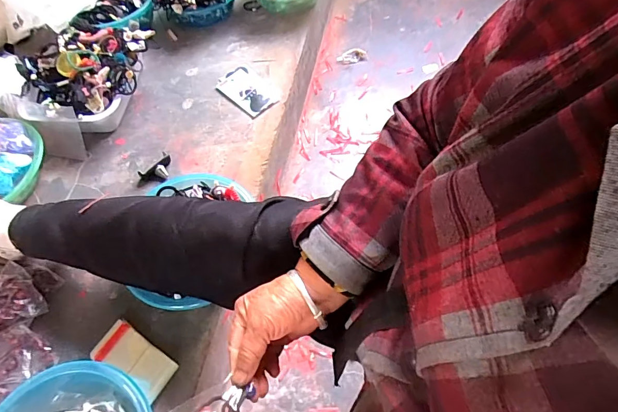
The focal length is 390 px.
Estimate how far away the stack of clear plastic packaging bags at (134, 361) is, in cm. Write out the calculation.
Edges: (103, 336), (166, 384)
Physical span ≈ 11.8 cm
Span in pixels = sqrt((166 - 103)^2 + (384 - 336)^2) = 79 px
Distance from the camera = focal length * physical span / span in pixels = 390 * 11.8 / 79 = 58.3 cm
